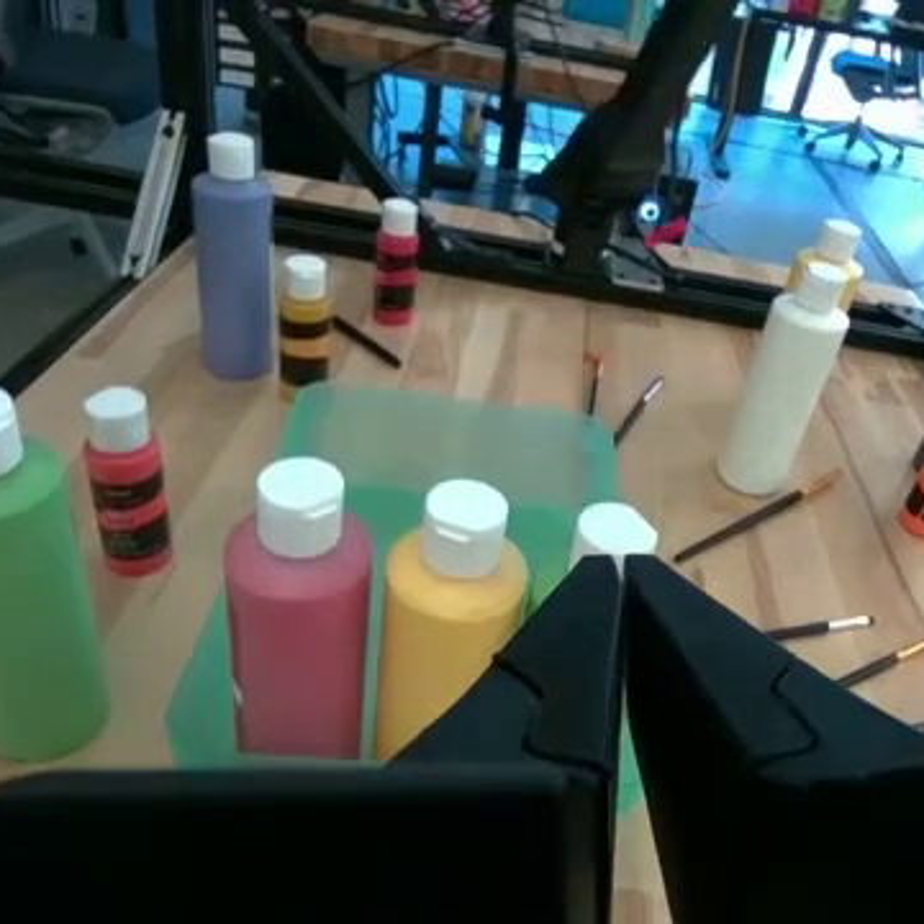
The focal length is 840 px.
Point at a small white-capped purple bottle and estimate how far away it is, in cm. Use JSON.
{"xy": [229, 191], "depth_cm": 52.1}
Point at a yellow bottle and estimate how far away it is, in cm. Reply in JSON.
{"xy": [455, 568], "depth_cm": 27.4}
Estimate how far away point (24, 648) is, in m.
0.310
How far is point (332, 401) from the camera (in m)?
0.496
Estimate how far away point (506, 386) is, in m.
0.654
